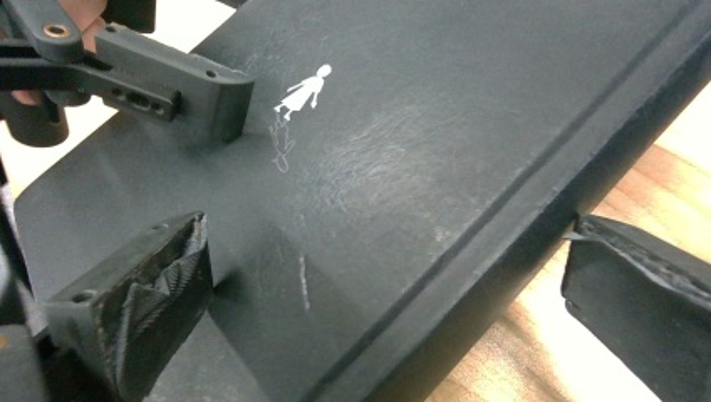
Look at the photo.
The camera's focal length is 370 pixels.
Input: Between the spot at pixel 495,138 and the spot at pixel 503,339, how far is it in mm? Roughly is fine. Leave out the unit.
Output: 86
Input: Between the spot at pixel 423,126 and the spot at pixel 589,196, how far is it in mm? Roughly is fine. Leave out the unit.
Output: 40
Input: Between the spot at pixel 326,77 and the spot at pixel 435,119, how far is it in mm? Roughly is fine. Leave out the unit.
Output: 40
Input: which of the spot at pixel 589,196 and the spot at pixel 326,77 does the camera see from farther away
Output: spot at pixel 326,77
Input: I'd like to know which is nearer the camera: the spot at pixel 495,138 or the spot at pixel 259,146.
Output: spot at pixel 495,138
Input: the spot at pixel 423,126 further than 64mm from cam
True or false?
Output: true
